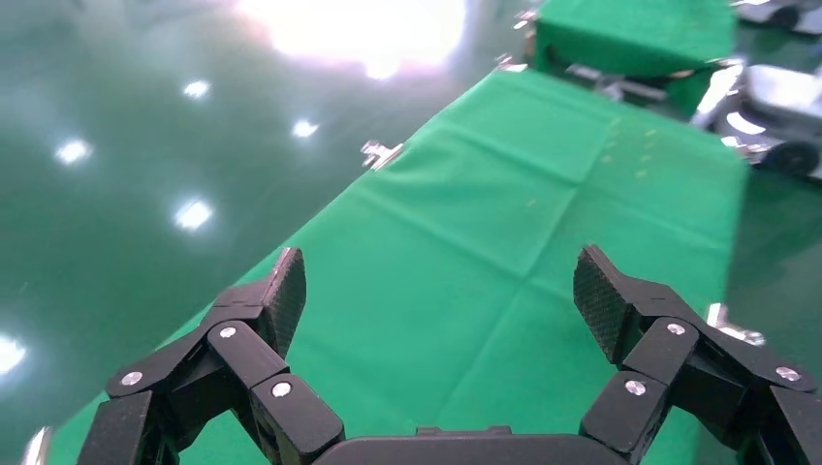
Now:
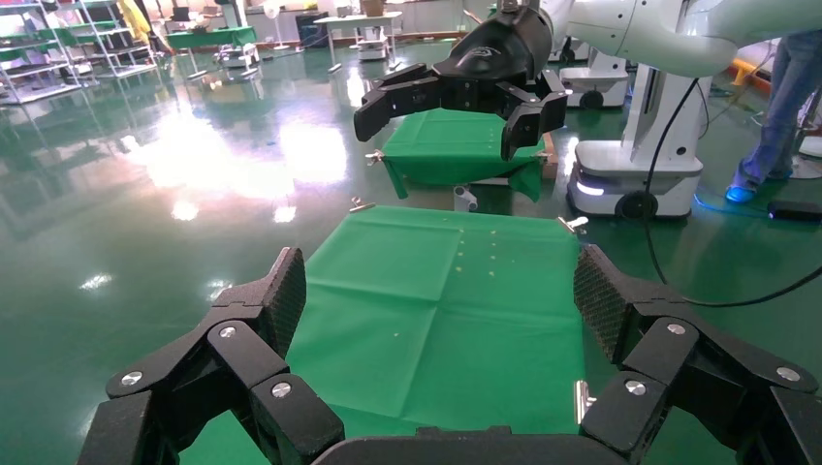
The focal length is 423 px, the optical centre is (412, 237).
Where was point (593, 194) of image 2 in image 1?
[745, 131]
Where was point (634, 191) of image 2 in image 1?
[800, 140]
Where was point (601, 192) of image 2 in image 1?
[758, 131]
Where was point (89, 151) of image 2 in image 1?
out of view
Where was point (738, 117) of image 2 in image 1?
out of view
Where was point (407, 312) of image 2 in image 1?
[545, 185]
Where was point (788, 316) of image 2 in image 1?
out of view
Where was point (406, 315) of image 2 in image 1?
[544, 187]
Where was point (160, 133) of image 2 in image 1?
out of view
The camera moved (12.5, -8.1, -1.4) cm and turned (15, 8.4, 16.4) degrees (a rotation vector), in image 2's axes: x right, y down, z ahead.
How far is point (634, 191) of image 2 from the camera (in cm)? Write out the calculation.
Same point in image 1: (800, 140)
Lens distortion: small
Without the rotation = (800, 140) rotated by (-15, -8.4, -16.4) degrees = (663, 174)
Shift in x = 663 - 634 = 29 px
Pixels from centre = 663 - 412 = 251 px
Depth = (focal length * move right - pixels from centre * move ahead) / shift = (423 * 12.5 - 251 * (-1.4)) / 29 = (5287.5 - (-351.4)) / 29 = 5638.9 / 29 = 194.4 cm
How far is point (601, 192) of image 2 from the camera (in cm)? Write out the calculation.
Same point in image 1: (758, 131)
Lens distortion: small
Without the rotation = (758, 131) rotated by (-15, -8.4, -16.4) degrees = (629, 175)
Shift in x = 629 - 601 = 28 px
Pixels from centre = 629 - 412 = 217 px
Depth = (focal length * move right - pixels from centre * move ahead) / shift = (423 * 12.5 - 217 * (-1.4)) / 28 = (5287.5 - (-303.8)) / 28 = 5591.3 / 28 = 199.7 cm
